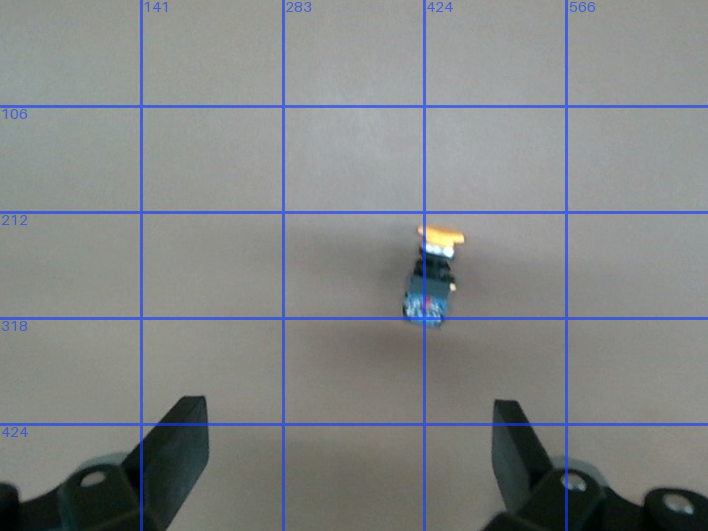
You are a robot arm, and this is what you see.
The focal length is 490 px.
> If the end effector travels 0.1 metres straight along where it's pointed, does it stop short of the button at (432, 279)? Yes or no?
Yes.
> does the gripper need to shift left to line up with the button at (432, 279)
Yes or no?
No.
